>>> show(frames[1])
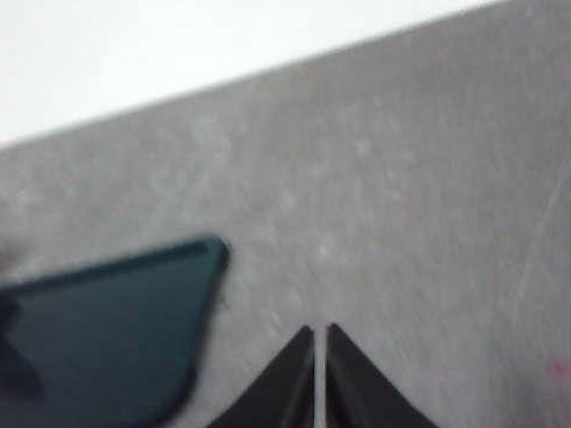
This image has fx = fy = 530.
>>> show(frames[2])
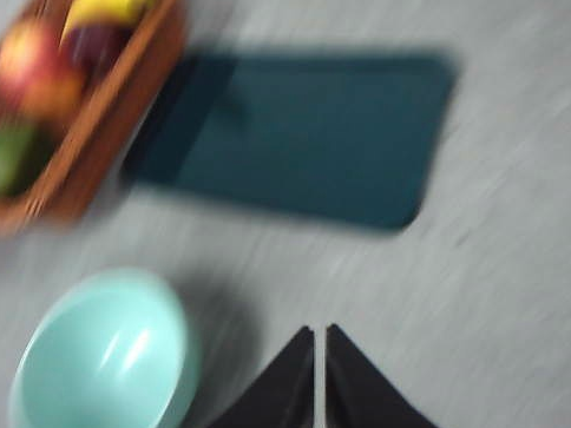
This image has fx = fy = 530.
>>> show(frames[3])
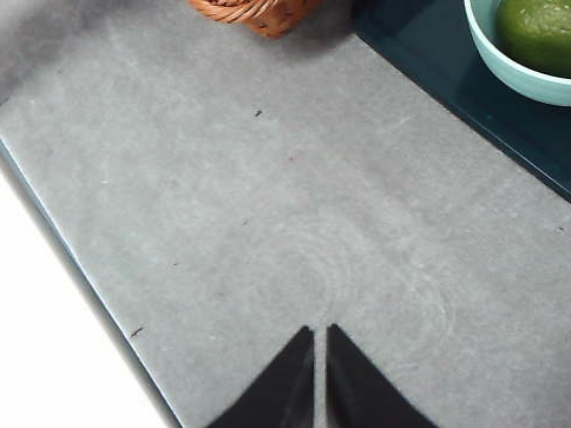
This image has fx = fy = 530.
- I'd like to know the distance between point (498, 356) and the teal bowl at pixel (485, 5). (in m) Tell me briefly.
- ~0.189 metres
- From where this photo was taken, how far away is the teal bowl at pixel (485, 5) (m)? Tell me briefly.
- Looks like 0.288 metres.
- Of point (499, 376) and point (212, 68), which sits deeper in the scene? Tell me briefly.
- Point (212, 68) is the more distant one.
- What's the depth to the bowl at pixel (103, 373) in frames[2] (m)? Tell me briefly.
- 0.382 metres.
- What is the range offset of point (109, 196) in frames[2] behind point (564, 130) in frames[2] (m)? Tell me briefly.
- by 0.134 metres
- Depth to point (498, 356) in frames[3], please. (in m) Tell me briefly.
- It's about 0.265 metres away.
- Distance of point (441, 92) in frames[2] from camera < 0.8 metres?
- Yes.
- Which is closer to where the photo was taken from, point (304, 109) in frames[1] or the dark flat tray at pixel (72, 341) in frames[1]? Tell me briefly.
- The dark flat tray at pixel (72, 341) in frames[1] is in front.
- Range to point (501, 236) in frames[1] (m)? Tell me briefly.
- 0.312 metres, roughly.
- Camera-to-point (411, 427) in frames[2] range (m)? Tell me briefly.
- Approximately 0.078 metres.
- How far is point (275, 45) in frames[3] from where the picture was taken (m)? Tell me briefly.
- Close to 0.369 metres.
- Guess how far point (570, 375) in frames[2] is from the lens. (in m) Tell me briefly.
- It's 0.275 metres away.
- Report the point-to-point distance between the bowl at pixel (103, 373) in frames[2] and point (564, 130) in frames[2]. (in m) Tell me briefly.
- ~0.354 metres
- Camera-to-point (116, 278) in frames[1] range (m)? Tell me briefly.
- Point (116, 278) in frames[1] sits about 0.417 metres away.
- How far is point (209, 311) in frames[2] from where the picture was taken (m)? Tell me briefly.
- Estimated at 0.381 metres.
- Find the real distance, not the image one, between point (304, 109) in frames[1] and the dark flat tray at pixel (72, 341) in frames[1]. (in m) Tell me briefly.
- Roughly 0.324 metres in a straight line.
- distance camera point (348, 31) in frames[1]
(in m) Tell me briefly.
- 0.675 metres, roughly.
